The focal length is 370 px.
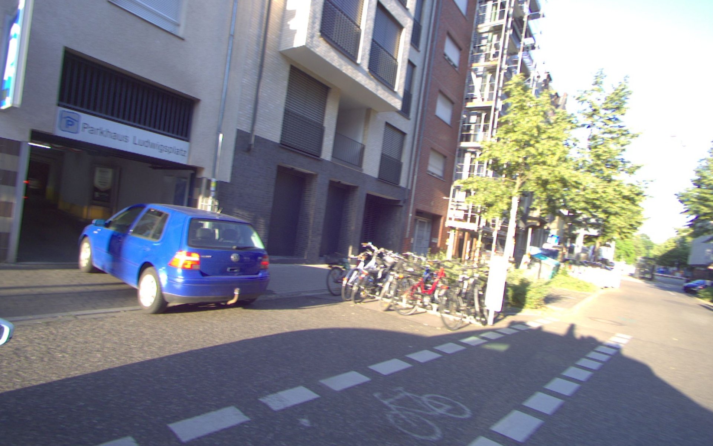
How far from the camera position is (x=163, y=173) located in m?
10.6

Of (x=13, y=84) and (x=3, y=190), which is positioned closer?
(x=13, y=84)

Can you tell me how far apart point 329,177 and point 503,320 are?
7015 millimetres

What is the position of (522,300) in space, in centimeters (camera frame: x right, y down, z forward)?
(432, 169, 964)

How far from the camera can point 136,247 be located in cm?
528

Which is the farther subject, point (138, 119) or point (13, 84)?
point (138, 119)

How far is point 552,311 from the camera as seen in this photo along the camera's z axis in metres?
9.77

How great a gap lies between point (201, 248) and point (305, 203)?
7.56 metres

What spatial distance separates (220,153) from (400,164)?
869cm

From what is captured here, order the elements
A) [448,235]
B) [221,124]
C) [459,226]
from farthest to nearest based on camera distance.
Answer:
1. [448,235]
2. [459,226]
3. [221,124]

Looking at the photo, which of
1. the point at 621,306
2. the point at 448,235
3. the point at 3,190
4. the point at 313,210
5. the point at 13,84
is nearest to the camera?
the point at 13,84

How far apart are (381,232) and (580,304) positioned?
8362 mm

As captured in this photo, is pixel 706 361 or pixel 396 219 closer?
pixel 706 361

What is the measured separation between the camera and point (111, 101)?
28.5 feet

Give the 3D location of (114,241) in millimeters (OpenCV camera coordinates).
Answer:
(-3814, 121, 5733)

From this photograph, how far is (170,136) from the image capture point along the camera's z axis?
827 cm

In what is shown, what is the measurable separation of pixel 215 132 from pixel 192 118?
0.56 m

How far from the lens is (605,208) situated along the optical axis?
17793 millimetres

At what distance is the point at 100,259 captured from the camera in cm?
603

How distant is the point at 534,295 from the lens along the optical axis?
9622 mm

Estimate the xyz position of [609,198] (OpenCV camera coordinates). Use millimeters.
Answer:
(11528, -1511, 16806)

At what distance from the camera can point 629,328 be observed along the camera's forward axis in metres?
9.22

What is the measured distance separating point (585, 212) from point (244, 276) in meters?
18.7
